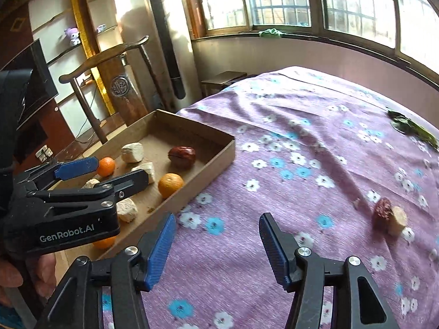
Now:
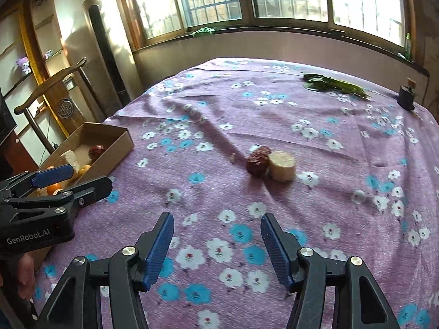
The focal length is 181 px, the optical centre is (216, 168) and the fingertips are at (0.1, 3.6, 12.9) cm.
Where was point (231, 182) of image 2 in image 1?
[358, 231]
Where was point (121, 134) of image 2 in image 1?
[227, 141]
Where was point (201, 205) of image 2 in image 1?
[335, 256]
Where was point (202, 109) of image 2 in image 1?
[312, 131]
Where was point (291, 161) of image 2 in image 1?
[405, 219]
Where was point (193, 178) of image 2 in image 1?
[321, 221]
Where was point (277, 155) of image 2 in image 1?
[397, 210]
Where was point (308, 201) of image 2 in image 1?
[407, 256]
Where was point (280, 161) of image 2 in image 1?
[400, 218]
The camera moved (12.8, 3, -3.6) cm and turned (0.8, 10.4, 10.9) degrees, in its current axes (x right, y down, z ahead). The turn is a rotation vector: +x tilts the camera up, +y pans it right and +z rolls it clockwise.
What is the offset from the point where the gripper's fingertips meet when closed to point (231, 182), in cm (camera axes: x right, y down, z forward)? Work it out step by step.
In image 1: (358, 231)
Lens distortion: too large to triangulate
Estimated depth: about 21.6 cm
Right of the camera = (x - centre x) * depth / focal length = (231 - 216) * 21.6 / 181 = 1.8 cm
Down from the camera = (y - centre y) * depth / focal length = (182 - 168) * 21.6 / 181 = 1.7 cm
From the fingertips = (right, down, depth) - fingertips = (1.8, 1.7, 21.6) - (0.1, 3.6, 12.9) = (1.7, -1.9, 8.7) cm
Would the fingertips close on that exact spot? no
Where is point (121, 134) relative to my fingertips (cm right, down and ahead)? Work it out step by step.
In image 1: (227, 141)
Lens distortion: too large to triangulate
Estimated depth: about 29.7 cm
Right of the camera: about -17.5 cm
Down from the camera: about -6.5 cm
From the fingertips = (right, down, depth) - fingertips = (-17.5, -6.5, 29.7) - (0.1, 3.6, 12.9) = (-17.6, -10.1, 16.8) cm
Would the fingertips close on that exact spot? no
